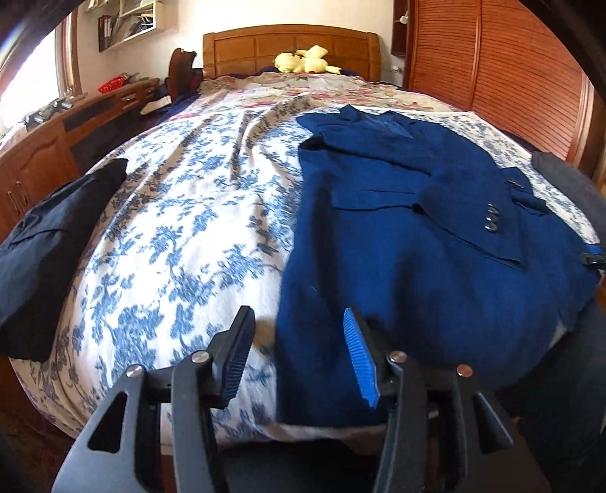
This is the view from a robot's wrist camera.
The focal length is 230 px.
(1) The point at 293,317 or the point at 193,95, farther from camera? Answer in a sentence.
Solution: Of the point at 293,317 and the point at 193,95, the one sitting further away is the point at 193,95.
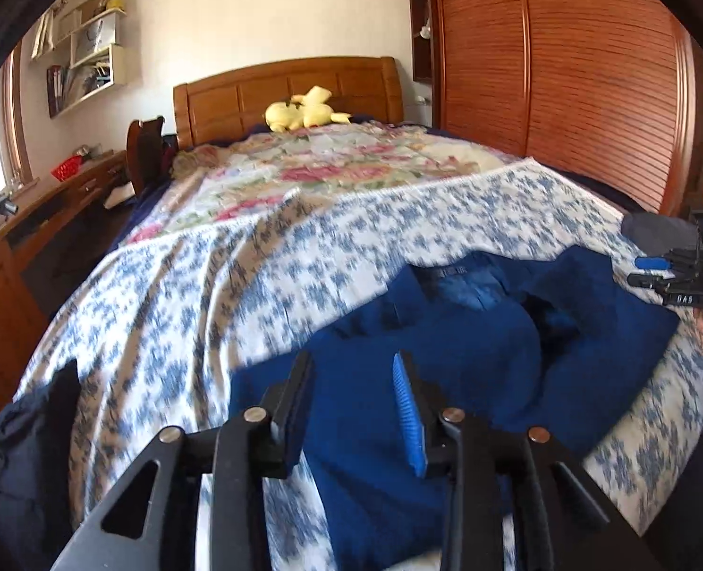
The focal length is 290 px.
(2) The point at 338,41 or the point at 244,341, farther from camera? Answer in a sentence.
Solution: Of the point at 338,41 and the point at 244,341, the one sitting further away is the point at 338,41.
